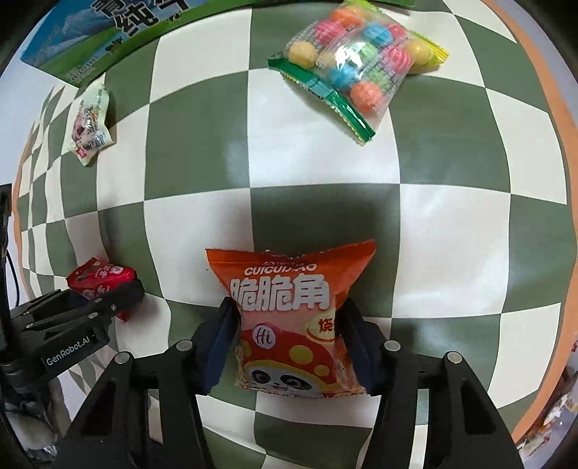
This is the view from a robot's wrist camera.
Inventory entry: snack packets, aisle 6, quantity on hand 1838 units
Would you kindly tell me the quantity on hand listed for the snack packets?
The listed quantity on hand is 1838 units.
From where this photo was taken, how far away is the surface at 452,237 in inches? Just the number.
3.6
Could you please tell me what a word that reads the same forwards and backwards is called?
Such a word is called a palindrome.
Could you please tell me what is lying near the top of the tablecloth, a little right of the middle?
It is a clear packet filled with colorful round candies or snacks.
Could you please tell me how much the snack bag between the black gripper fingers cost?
I'm afraid the photo doesn't show what that bag cost.
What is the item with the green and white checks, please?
A checkered cloth
